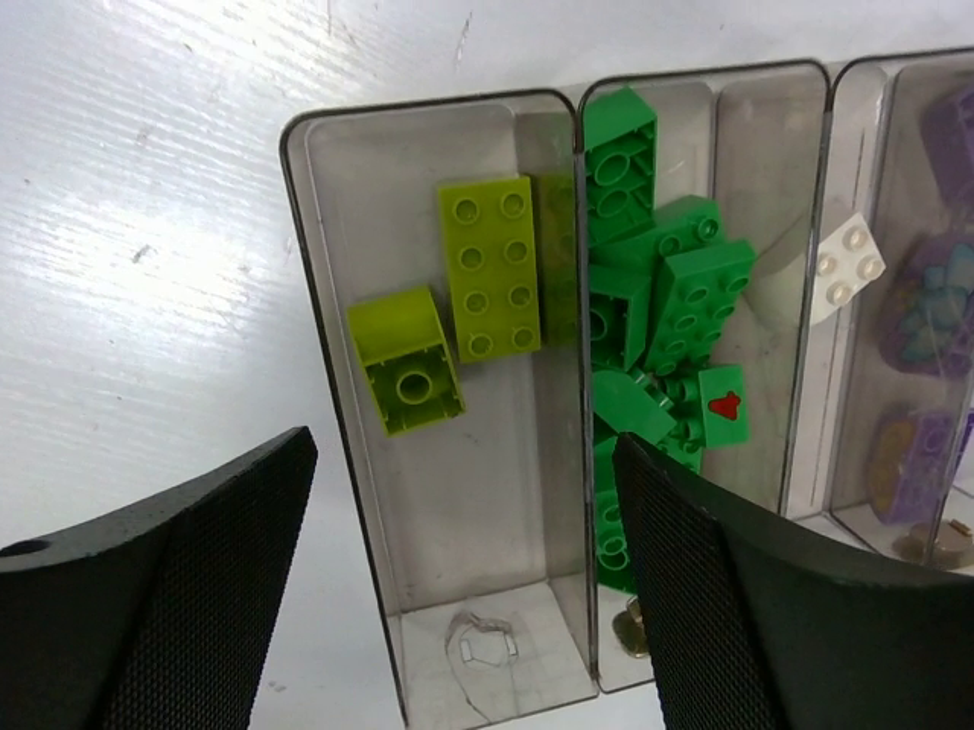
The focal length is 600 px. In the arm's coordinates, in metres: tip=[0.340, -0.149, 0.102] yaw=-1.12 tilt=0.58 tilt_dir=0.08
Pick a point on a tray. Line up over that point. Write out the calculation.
Tray: pixel (431, 108)
Spot straight below the gripper: (425, 352)
Error right in the image ≈ 0.007 m
Error up in the image ≈ 0.082 m
Image right, in the arm's axes = (cos(yaw), sin(yaw)) = (cos(-1.12), sin(-1.12)) = (0.436, -0.900)
Image up, in the arm's axes = (-sin(yaw), cos(yaw)) = (0.900, 0.436)
Move = error right × image right + error up × image up = 0.007 × (0.436, -0.900) + 0.082 × (0.900, 0.436) = (0.077, 0.029) m
New position = tip + move = (0.340, -0.149) + (0.077, 0.029) = (0.417, -0.120) m
Length of the move = √(0.077² + 0.029²) = 0.082 m
Lined up to begin with (within 0.02 m)? 0.082 ≥ 0.02, so no
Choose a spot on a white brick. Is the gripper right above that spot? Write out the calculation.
White brick: pixel (845, 266)
Spot straight below the gripper: (425, 352)
Error right in the image ≈ 0.173 m
Error up in the image ≈ 0.025 m
Image right, in the arm's axes = (cos(yaw), sin(yaw)) = (cos(-1.12), sin(-1.12)) = (0.436, -0.900)
Image up, in the arm's axes = (-sin(yaw), cos(yaw)) = (0.900, 0.436)
Move = error right × image right + error up × image up = 0.173 × (0.436, -0.900) + 0.025 × (0.900, 0.436) = (0.098, -0.145) m
New position = tip + move = (0.340, -0.149) + (0.098, -0.145) = (0.438, -0.294) m
Length of the move = √(0.098² + (-0.145)²) = 0.175 m
Lined up (within 0.02 m)? 0.175 ≥ 0.02, so no
